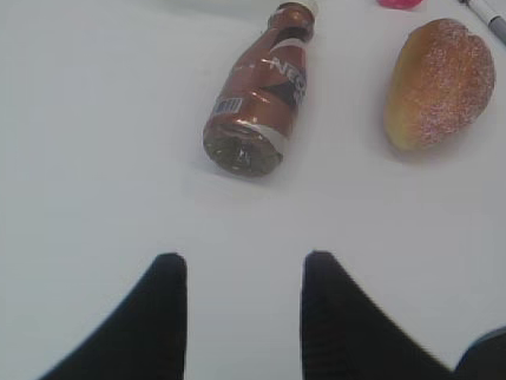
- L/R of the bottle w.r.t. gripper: Right.
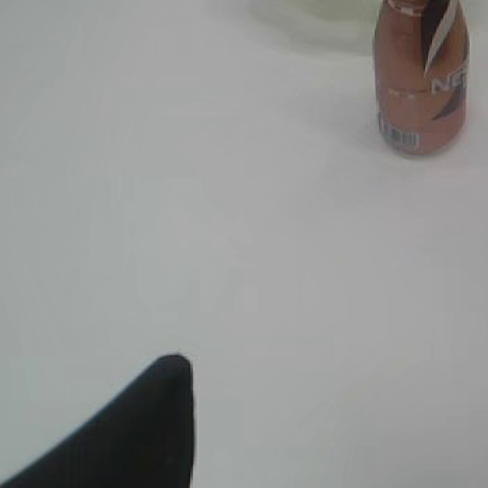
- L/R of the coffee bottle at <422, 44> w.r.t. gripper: Right.
